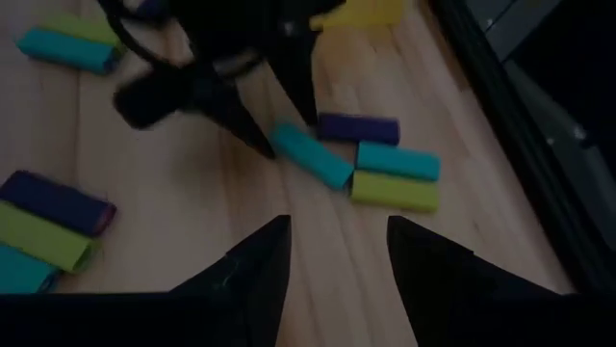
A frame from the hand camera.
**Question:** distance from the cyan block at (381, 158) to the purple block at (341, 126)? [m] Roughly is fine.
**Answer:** about 0.05 m

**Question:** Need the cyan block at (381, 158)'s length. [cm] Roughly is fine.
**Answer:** about 7 cm

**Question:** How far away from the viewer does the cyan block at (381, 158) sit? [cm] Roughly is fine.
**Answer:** about 28 cm

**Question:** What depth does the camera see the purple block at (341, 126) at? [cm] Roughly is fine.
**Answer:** about 28 cm

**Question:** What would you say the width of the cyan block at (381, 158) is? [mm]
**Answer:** about 25 mm

